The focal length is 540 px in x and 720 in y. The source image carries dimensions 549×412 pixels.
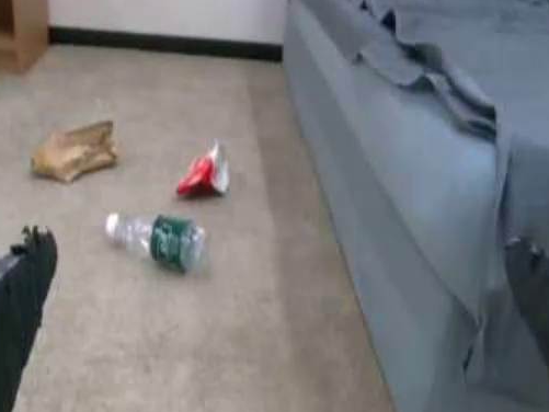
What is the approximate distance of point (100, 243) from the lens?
904 millimetres

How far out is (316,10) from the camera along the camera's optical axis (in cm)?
116.3

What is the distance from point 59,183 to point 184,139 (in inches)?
13.54

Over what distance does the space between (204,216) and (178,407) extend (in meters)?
0.418

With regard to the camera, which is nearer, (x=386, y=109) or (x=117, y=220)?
(x=386, y=109)

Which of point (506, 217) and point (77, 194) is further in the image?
point (77, 194)

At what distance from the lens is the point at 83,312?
0.760m

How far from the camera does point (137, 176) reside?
44.15 inches

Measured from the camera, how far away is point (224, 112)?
1.494 m

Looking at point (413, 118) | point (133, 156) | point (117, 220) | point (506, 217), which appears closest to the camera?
point (506, 217)

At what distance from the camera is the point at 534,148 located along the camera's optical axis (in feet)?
1.555

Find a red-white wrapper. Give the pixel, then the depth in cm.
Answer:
[204,173], 106.1 cm

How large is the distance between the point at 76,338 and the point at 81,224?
0.877 ft

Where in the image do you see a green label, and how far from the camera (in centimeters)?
(161, 240), 84.4 centimeters

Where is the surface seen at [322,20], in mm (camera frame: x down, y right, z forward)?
(-273, 92, 1084)

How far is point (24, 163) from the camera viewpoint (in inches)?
43.47

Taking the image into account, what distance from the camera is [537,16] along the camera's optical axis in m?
1.016

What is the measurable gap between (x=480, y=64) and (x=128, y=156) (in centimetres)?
78.3

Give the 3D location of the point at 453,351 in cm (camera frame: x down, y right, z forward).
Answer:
(11.5, 18.6, 57.0)
